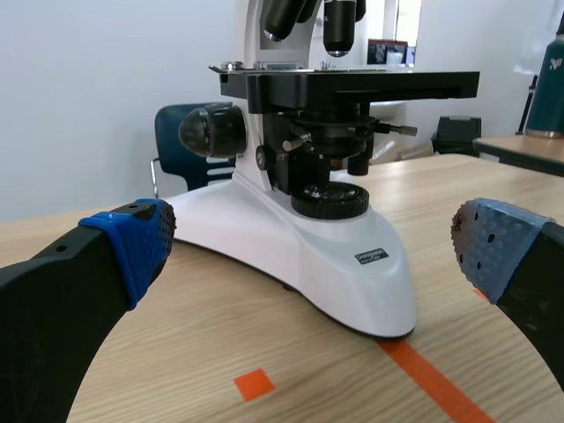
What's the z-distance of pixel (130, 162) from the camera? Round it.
116 centimeters.
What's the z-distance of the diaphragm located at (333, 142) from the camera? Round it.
25 centimeters.
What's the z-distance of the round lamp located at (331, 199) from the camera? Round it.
27 centimeters.
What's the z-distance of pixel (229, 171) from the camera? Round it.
129 centimeters.
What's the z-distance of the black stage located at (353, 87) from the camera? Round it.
19 centimeters.
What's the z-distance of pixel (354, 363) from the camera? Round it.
23 centimeters.
